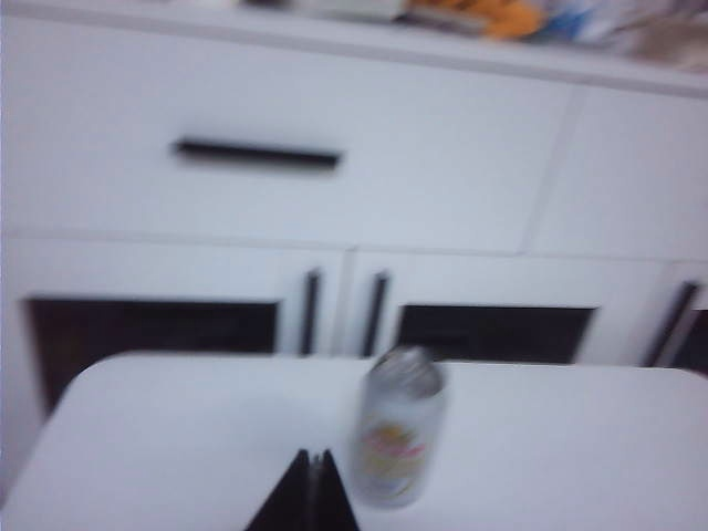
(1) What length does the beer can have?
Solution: 12.6 cm
